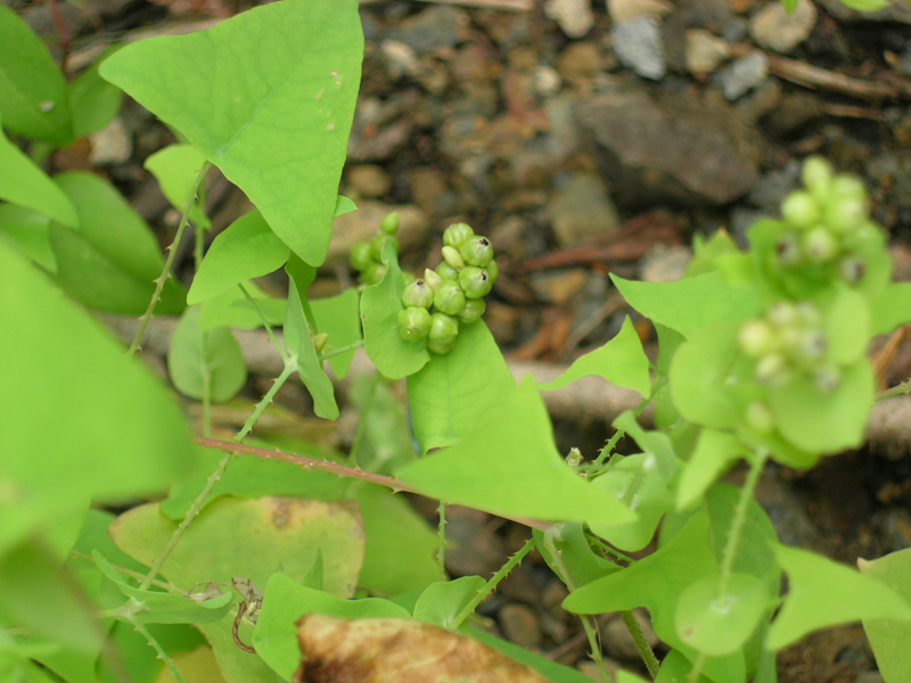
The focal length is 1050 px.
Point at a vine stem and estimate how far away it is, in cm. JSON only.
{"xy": [216, 476], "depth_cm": 13.0}
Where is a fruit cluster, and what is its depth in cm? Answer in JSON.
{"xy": [449, 290], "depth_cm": 13.1}
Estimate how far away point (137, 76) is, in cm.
12.4
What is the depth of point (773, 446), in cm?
9.6
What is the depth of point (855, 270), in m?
0.09
